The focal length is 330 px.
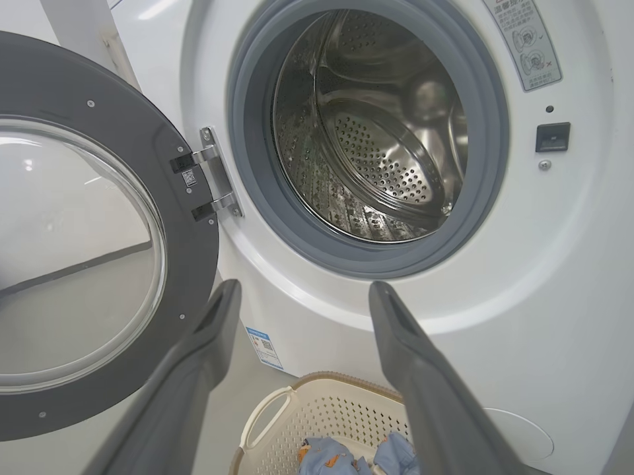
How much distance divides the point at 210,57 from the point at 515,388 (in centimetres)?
53.2

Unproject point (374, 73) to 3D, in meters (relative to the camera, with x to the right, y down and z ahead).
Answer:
(0.104, -0.298, 0.597)

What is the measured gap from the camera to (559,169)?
0.884ft

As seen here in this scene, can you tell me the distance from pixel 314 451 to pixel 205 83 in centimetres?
54.3

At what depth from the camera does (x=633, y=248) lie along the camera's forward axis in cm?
25.4

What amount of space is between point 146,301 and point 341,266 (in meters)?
0.279

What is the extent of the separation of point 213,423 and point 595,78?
718 mm

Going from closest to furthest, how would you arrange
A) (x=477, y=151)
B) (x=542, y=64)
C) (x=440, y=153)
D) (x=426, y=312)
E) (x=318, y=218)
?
(x=542, y=64) < (x=477, y=151) < (x=426, y=312) < (x=318, y=218) < (x=440, y=153)

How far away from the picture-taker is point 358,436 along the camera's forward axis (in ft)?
1.686

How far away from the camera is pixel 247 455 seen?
0.421 meters

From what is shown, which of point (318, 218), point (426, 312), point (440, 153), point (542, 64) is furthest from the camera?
point (440, 153)

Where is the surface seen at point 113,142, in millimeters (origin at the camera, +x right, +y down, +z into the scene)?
(-245, -115, 372)

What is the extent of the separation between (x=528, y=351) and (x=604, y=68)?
10.46 inches

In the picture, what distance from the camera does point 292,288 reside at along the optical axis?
20.47 inches

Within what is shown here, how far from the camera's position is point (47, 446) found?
614mm

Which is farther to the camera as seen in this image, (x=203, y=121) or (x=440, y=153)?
(x=440, y=153)

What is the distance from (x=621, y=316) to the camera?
283mm

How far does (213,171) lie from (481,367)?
1.402 ft

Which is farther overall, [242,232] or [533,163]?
[242,232]

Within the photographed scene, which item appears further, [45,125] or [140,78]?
[140,78]

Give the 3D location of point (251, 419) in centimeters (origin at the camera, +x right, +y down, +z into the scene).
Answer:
(-9.1, 25.3, 44.1)

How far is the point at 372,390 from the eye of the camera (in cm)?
47.4

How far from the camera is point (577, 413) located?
35.4 centimetres
